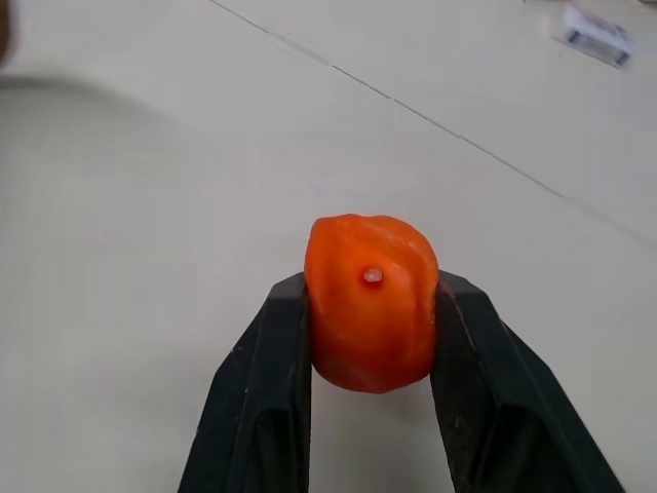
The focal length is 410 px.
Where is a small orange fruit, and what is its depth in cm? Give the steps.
Pixel: (371, 247)
Edges: (365, 392), (374, 215)
Size in pixels = sqrt((374 - 365)^2 + (392 - 215)^2) = 177 px
True size: about 3.6 cm
Distance from the camera = focal length * true size / size in pixels = 410 * 3.6 / 177 = 8.3 cm
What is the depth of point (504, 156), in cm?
22.4
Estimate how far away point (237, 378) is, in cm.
6.5
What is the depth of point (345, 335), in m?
0.077
